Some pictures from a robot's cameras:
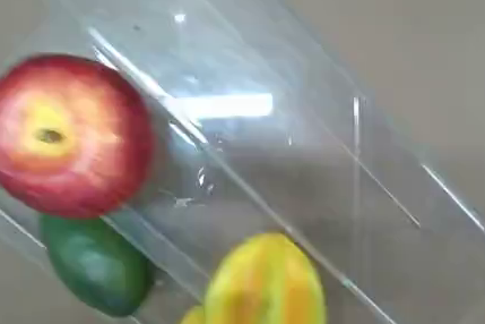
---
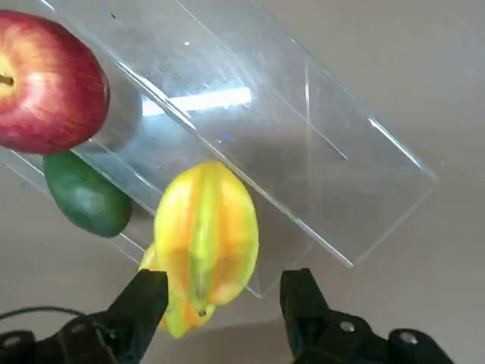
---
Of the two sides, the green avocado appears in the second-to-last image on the left.
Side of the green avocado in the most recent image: left.
